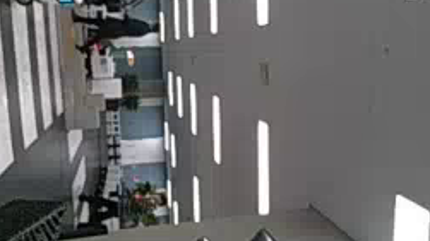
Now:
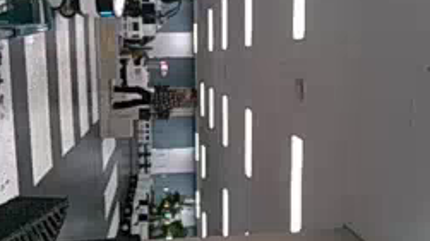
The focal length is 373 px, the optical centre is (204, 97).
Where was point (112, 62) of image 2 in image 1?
[75, 52]
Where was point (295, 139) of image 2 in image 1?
[261, 124]
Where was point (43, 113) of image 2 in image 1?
[1, 105]
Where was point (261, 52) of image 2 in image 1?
[227, 38]
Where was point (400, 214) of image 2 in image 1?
[360, 191]
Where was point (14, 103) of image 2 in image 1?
out of view
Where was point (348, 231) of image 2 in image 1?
[313, 210]
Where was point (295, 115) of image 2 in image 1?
[260, 100]
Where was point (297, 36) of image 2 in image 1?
[261, 22]
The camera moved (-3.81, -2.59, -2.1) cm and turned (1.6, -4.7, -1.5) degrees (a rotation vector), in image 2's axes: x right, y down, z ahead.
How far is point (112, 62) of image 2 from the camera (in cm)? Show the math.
Same point in image 1: (75, 52)
Lens distortion: small
Without the rotation = (75, 52) rotated by (-1.6, 4.7, 1.5) degrees = (110, 61)
Shift in x = 110 - 112 = -2 px, too small to triangulate
Estimated depth ≈ 725.6 cm
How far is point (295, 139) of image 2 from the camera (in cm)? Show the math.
Same point in image 1: (261, 124)
Lens distortion: small
Without the rotation = (261, 124) rotated by (-1.6, 4.7, 1.5) degrees = (292, 137)
Shift in x = 292 - 295 = -3 px, too small to triangulate
Estimated depth ≈ 447.4 cm
